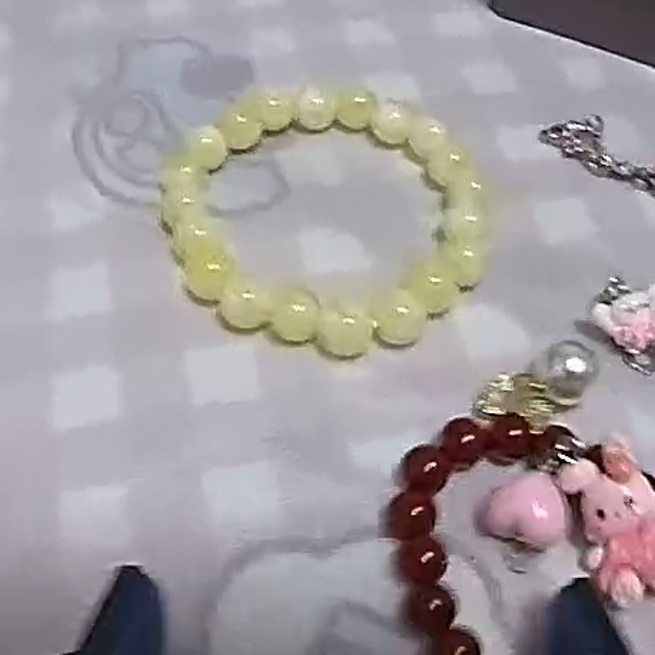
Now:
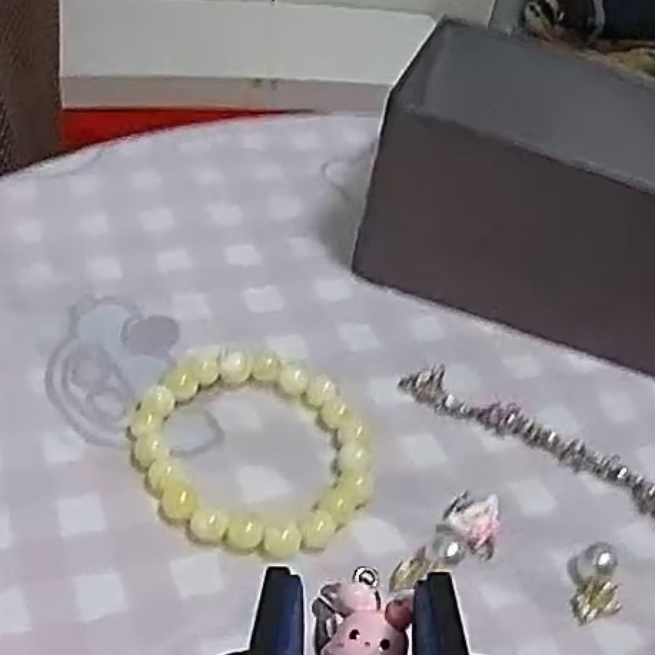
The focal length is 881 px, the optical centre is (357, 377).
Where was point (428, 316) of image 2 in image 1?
[584, 60]
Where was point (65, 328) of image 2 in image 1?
[107, 73]
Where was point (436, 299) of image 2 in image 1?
[594, 42]
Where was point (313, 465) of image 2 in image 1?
[409, 230]
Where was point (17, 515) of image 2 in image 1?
[2, 295]
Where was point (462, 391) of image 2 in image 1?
[624, 149]
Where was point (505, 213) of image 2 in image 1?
out of view
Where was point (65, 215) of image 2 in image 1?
out of view
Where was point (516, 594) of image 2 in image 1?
out of view
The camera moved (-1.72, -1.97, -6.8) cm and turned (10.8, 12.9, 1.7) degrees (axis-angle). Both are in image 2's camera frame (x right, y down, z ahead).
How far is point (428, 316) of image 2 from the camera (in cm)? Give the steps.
Match in image 1: (584, 60)
Lens distortion: too large to triangulate
Depth ≈ 29.5 cm
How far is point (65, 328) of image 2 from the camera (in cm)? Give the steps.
Match in image 1: (107, 73)
Lens distortion: too large to triangulate
Depth ≈ 25.8 cm
